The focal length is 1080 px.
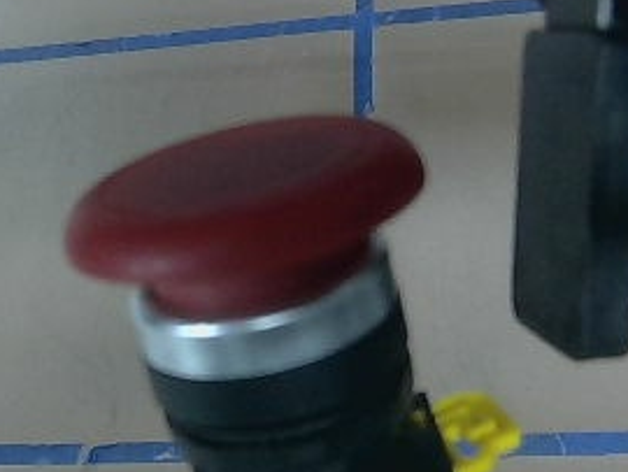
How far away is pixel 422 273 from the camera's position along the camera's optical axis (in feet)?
1.696

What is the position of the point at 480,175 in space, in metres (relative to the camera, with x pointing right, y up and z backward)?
(0.082, 0.030, -0.537)

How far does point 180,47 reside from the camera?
1.974 ft

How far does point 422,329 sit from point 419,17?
181 millimetres

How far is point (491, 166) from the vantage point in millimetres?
539

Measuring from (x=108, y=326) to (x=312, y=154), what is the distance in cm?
42.3

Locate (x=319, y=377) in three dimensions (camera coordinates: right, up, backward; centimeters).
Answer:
(0.1, -1.6, -12.3)

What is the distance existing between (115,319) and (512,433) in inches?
13.56

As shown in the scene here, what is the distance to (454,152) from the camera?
1.788 ft

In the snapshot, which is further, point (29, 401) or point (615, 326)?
point (29, 401)

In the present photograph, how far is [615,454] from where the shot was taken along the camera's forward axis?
0.466m

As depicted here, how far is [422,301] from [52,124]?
0.230 m

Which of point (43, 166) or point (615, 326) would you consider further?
point (43, 166)

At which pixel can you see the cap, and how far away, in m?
(247, 203), 0.114 m

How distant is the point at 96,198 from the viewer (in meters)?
0.120

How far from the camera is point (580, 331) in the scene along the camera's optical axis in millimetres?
126

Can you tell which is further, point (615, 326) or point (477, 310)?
point (477, 310)

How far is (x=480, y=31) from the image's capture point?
577 millimetres
